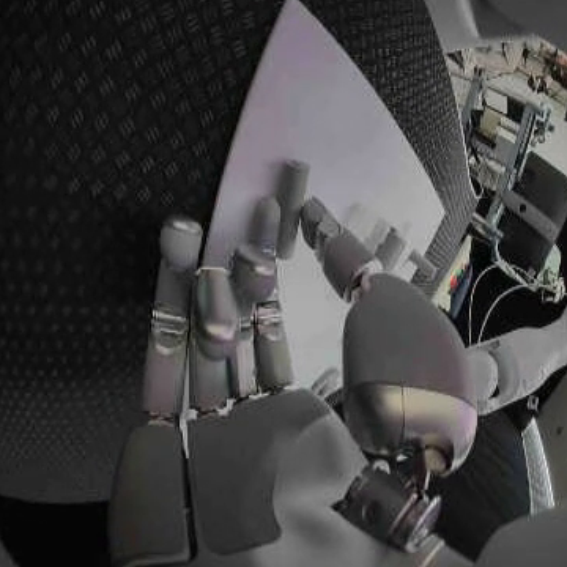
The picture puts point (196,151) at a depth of 3.6 in.
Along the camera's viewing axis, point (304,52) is 3.3 in out.
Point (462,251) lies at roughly 42.9 in from the camera.
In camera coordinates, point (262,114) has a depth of 3.6 in.
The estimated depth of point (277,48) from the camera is 3.0 in.
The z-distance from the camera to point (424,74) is 5.1 in.
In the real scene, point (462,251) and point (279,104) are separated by 61.3 in, point to point.
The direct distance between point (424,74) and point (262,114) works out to 6.7 in.
